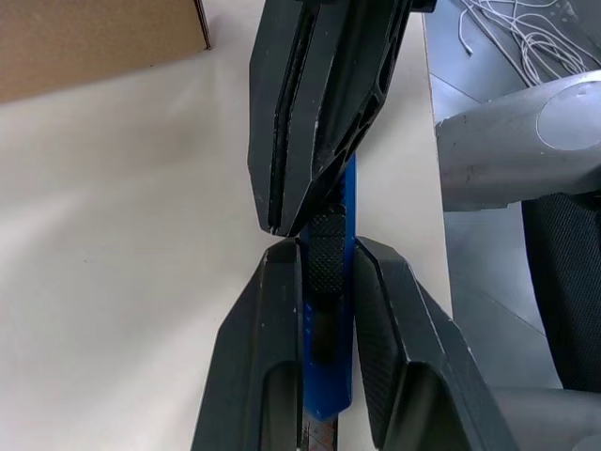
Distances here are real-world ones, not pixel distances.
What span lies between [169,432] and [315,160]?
0.084m

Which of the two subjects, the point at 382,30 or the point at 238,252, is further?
the point at 238,252

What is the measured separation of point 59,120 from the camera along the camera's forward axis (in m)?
0.127

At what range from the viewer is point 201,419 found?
5.4 centimetres

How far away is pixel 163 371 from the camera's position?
4.14 inches

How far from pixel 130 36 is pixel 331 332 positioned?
0.110 meters

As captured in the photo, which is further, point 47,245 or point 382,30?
point 47,245

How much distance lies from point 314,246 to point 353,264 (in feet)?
0.036

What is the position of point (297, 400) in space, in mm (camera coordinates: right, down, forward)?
(-1, 29, 62)

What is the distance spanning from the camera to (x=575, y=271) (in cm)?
33.3

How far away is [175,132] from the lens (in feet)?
0.414

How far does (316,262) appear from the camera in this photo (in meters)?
0.089

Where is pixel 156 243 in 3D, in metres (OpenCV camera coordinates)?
(-0.045, 0.005, 0.115)

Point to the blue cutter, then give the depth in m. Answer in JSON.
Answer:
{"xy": [331, 310], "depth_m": 0.090}

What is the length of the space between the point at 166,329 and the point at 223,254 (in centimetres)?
2.7

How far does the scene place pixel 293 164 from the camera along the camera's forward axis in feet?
0.275

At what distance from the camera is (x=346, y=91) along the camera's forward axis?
8.2cm
